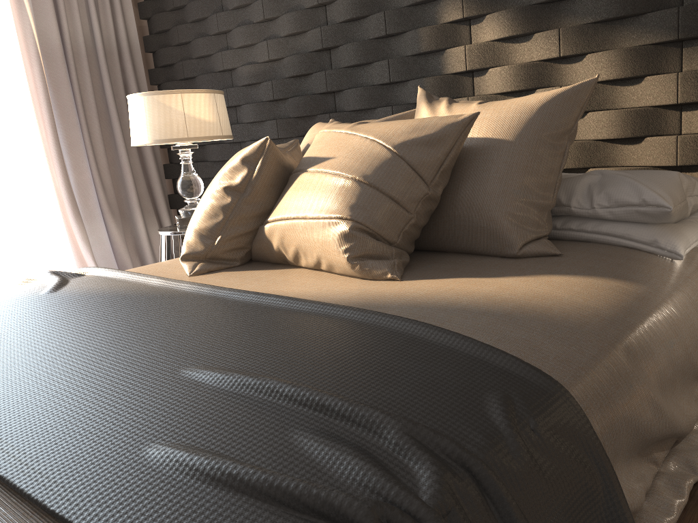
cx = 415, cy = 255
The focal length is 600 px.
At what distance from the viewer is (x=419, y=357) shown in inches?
37.1

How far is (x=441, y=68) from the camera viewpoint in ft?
8.19

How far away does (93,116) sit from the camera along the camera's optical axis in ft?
11.8

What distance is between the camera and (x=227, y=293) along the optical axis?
53.7 inches

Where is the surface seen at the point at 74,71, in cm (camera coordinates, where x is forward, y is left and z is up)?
(348, 197, 107)

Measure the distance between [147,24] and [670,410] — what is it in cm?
393

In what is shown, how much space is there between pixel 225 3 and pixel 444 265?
2467 mm

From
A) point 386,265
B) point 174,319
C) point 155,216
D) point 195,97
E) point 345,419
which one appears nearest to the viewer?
point 345,419

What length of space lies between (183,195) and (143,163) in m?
1.24

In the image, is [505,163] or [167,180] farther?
[167,180]

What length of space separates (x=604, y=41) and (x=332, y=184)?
1.15 meters

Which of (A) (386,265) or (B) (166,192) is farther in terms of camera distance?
(B) (166,192)

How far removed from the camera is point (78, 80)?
3542mm

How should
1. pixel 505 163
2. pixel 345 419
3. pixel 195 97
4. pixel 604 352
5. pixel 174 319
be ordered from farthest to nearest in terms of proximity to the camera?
pixel 195 97 > pixel 505 163 > pixel 174 319 > pixel 604 352 > pixel 345 419

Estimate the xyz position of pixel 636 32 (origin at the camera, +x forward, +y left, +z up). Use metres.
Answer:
(2.00, -0.74, 0.74)

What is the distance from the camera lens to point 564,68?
86.0 inches

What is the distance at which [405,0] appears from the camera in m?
2.52

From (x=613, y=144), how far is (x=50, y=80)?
311 centimetres

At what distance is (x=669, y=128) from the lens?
2.01m

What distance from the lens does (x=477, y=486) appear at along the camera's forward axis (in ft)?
2.29

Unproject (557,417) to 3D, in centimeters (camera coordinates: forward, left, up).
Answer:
(85, -20, -23)

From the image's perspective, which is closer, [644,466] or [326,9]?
[644,466]

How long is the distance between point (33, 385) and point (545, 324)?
2.86ft
